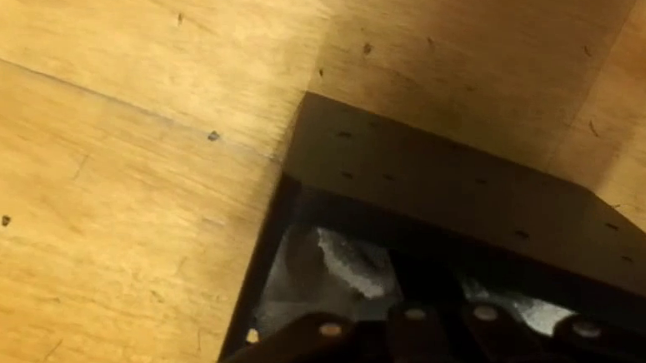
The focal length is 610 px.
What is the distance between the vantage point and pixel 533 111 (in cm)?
27.5

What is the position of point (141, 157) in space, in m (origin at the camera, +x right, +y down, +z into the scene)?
(-0.085, -0.011, 0.286)

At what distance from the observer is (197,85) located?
0.276m

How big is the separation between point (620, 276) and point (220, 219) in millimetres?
181

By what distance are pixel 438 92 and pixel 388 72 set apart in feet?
0.077

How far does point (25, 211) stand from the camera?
29.5cm

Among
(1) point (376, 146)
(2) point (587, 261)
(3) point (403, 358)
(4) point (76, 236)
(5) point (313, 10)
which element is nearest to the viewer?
(3) point (403, 358)

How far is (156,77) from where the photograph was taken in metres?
0.275

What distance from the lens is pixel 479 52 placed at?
269 millimetres

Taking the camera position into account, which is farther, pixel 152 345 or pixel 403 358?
pixel 152 345

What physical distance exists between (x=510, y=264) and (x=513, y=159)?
0.440ft

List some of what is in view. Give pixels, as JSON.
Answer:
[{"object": "towel", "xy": [302, 276]}]

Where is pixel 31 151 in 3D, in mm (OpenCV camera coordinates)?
(-138, -14, 286)

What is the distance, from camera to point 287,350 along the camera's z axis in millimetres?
107

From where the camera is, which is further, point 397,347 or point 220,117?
point 220,117

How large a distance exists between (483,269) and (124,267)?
20.2cm

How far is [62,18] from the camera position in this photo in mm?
269

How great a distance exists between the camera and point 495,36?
0.875 feet
